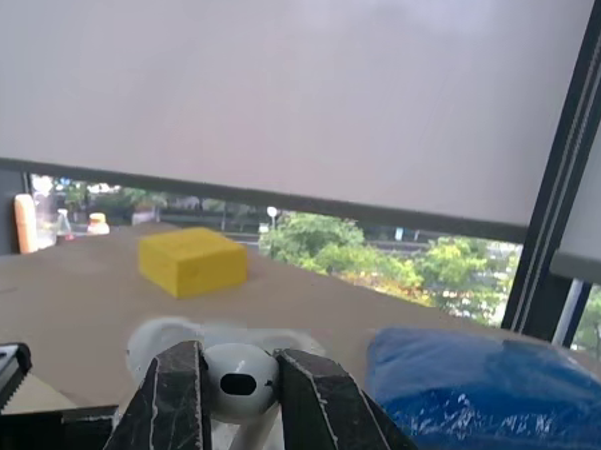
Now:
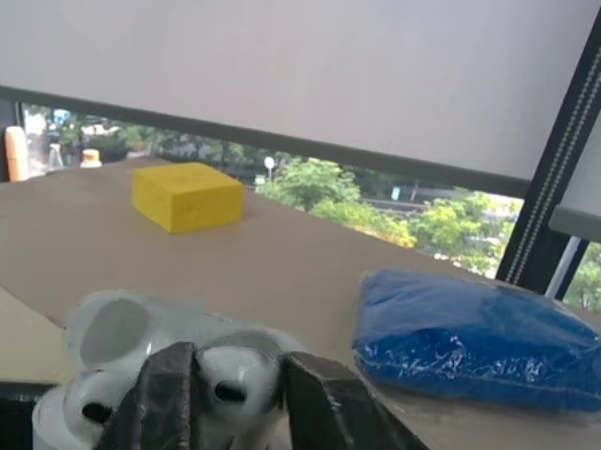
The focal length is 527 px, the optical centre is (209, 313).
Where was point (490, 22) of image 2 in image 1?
[473, 80]
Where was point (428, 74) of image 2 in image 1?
[418, 130]
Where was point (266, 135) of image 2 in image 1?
[266, 194]
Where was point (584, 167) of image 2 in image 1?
[578, 212]
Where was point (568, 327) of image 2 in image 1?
[575, 381]
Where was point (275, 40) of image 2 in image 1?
[270, 105]
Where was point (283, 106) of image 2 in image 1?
[281, 165]
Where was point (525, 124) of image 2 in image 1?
[517, 173]
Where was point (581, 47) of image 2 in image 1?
[562, 100]
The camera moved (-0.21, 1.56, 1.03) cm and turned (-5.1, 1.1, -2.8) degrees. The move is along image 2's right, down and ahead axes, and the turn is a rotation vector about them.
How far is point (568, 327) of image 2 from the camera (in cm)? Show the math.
Same point in image 1: (575, 381)
Lens distortion: small
Corrected for the turn = (575, 381) rotated by (5.1, -1.1, 2.8) degrees = (555, 350)
Disparity in y = 350 − 327 = 23 px
Pixels from centre = 350 − 313 = 37 px
Depth = (focal length × move down − pixels from centre × move ahead) ÷ disparity = (527 × 1.56 − 37 × 1.03) ÷ 23 = (822.12 − 38.11) ÷ 23 = 784.01 ÷ 23 = 34.1 cm
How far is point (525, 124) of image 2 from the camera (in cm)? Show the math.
Same point in image 1: (517, 173)
Lens distortion: small
Corrected for the turn = (517, 173) rotated by (5.1, -1.1, 2.8) degrees = (519, 139)
Disparity in y = 139 − 124 = 15 px
Pixels from centre = 139 − 313 = -174 px
Depth = (focal length × move down − pixels from centre × move ahead) ÷ disparity = (527 × 1.56 − (-174) × 1.03) ÷ 15 = (822.12 − (-179.22)) ÷ 15 = 1001.34 ÷ 15 = 66.8 cm
